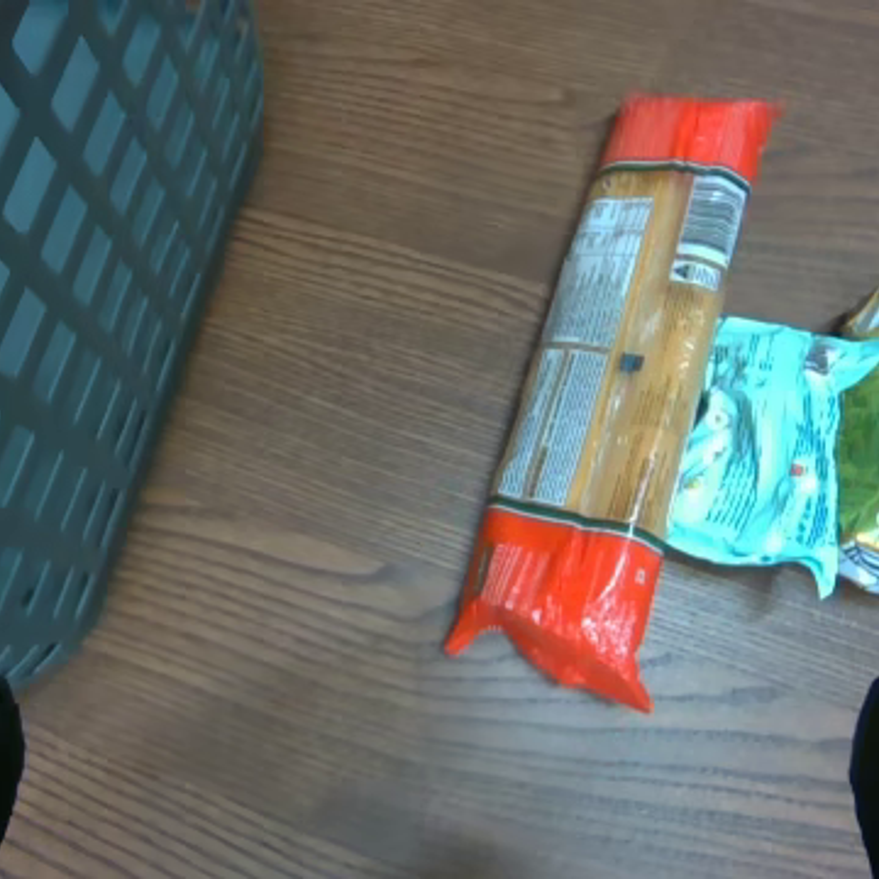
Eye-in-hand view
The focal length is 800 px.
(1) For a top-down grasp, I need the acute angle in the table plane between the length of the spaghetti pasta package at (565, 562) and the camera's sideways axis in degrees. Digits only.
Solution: 74
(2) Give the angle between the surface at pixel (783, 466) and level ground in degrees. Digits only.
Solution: 25
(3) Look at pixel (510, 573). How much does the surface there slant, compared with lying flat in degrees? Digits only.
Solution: 20
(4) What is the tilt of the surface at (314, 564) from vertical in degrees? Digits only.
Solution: 90
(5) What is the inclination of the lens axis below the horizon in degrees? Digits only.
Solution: 72
